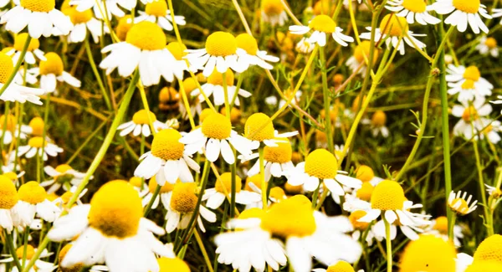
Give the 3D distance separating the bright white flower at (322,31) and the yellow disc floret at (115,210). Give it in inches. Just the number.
4.9
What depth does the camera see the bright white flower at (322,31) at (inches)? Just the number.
10.9
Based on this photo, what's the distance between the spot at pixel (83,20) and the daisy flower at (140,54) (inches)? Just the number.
5.7
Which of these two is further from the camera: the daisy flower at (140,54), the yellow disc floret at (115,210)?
daisy flower
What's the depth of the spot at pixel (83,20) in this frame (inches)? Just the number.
13.1
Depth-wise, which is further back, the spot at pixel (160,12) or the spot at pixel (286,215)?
spot at pixel (160,12)
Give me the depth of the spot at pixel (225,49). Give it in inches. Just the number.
9.9
